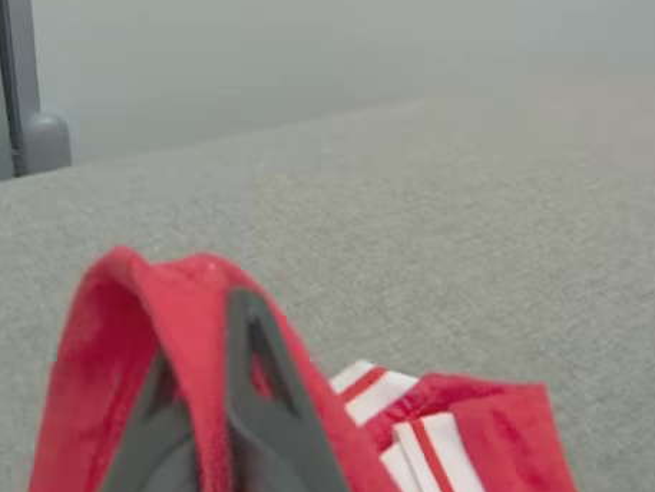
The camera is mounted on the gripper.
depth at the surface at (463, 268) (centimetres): 25.5
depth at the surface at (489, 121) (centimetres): 34.6
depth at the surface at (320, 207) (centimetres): 26.9
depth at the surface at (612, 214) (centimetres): 29.6
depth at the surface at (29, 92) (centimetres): 57.2
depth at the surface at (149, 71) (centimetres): 63.3
